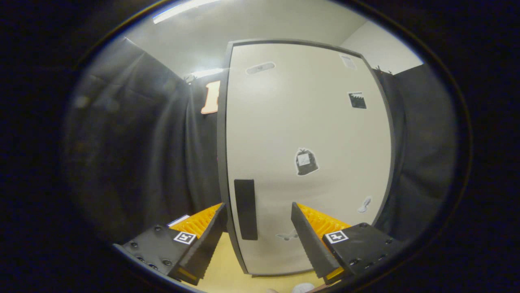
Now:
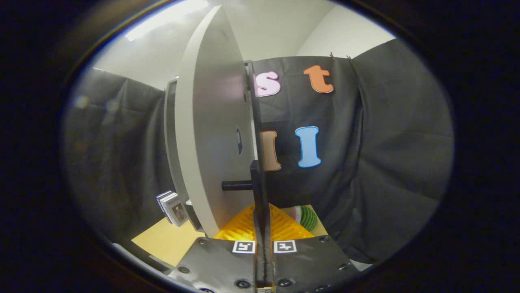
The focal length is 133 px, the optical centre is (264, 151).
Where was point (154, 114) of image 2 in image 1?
[169, 108]
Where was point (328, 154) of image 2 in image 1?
hidden
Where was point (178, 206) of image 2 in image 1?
hidden
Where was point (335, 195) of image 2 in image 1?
hidden
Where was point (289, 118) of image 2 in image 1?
hidden
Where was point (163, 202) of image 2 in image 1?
hidden
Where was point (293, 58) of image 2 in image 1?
hidden
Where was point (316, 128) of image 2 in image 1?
hidden
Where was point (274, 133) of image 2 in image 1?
hidden
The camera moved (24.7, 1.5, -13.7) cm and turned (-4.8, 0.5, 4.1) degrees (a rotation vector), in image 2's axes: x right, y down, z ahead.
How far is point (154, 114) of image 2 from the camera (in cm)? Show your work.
Match in image 1: (169, 108)
Lens distortion: too large to triangulate
Estimated depth: about 81.1 cm
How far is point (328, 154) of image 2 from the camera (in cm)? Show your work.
Match in image 1: hidden, so can't triangulate
Estimated depth: about 85.8 cm
